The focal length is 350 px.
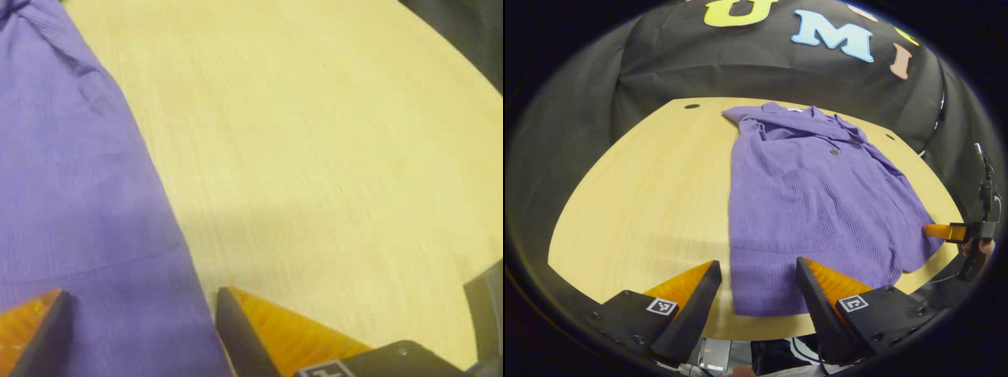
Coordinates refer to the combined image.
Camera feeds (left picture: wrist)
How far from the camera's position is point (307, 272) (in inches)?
6.46

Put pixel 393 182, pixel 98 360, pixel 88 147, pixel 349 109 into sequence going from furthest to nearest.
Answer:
pixel 349 109
pixel 393 182
pixel 88 147
pixel 98 360

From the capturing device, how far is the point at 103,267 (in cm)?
13.9

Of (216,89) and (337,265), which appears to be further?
(216,89)

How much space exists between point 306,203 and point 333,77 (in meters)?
0.130

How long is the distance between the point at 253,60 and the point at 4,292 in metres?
0.237

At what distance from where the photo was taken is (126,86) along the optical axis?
208 mm

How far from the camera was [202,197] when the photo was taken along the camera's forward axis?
17.4 cm

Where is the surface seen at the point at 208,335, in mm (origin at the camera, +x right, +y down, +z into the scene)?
(-14, 71, 136)

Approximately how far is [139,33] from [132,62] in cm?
4.6

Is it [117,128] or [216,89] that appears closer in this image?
[117,128]

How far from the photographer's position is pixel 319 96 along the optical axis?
0.786 feet

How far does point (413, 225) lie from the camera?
0.631 feet

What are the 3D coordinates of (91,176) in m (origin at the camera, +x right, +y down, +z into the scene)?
(-0.079, -0.005, 0.160)

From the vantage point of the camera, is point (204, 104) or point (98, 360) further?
point (204, 104)

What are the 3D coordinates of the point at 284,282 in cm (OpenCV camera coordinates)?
(1.8, 4.9, 15.9)

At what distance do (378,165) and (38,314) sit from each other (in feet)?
0.669

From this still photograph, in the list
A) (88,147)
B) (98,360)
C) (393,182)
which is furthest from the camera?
(393,182)

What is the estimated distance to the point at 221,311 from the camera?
13.9 centimetres

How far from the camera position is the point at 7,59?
187 mm

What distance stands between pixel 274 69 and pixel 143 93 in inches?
4.03

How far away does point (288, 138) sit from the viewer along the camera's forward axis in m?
0.210

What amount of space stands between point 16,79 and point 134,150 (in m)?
0.110
